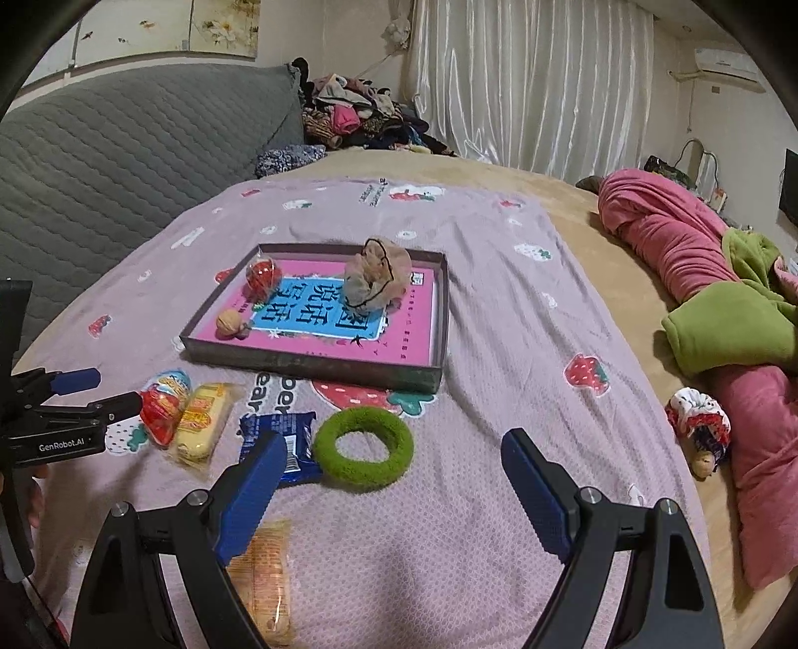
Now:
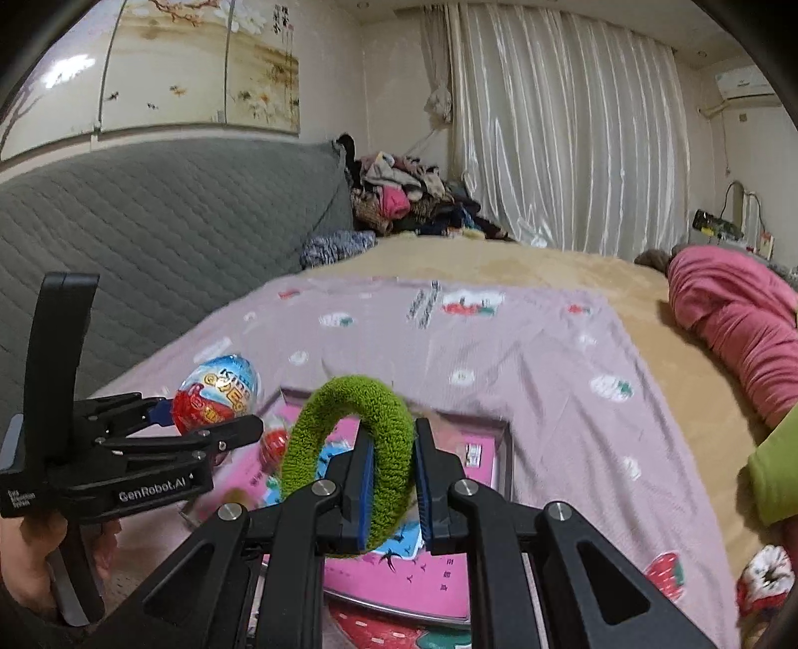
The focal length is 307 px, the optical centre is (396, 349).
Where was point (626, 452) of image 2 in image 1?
[544, 290]
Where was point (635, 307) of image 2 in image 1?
[565, 212]
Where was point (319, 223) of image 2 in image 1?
[273, 138]
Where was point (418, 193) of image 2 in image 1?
[368, 112]
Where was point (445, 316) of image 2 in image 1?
[391, 200]
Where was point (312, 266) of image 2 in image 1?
[267, 174]
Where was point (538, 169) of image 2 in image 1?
[490, 97]
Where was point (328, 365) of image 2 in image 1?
[295, 231]
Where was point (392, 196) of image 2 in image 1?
[343, 114]
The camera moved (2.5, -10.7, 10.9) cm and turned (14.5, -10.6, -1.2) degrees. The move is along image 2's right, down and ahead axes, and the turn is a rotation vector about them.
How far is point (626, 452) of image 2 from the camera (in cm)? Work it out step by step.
In image 1: (544, 290)
Lens distortion: too large to triangulate
Depth ≈ 27.6 cm
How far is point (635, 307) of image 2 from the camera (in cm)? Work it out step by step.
In image 1: (565, 212)
Lens distortion: too large to triangulate
Depth ≈ 65.6 cm
